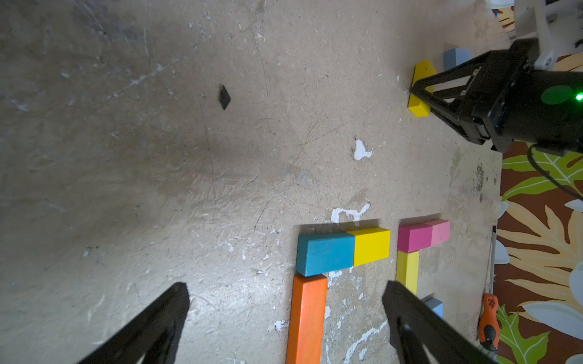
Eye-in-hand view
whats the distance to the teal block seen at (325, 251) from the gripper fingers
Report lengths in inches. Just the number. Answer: 3.7
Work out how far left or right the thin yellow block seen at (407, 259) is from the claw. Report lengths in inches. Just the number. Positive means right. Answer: 6.0
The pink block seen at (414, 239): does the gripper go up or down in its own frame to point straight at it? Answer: down
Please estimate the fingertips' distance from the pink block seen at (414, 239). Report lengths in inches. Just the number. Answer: 9.3
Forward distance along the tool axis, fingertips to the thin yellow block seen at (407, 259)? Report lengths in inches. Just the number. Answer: 5.0
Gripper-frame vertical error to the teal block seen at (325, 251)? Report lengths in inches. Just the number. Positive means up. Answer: -1.9
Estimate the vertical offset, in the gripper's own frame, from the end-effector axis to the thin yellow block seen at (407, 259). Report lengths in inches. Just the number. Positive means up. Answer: -4.6
